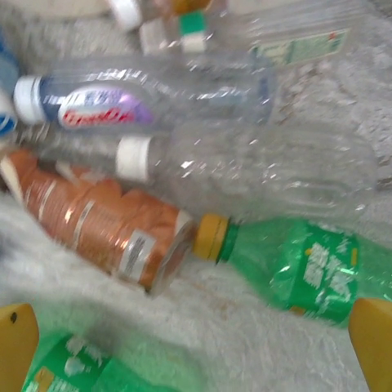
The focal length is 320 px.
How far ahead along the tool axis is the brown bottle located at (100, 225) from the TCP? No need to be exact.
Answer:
9 cm forward.
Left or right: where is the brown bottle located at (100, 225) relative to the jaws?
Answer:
I'd say left.
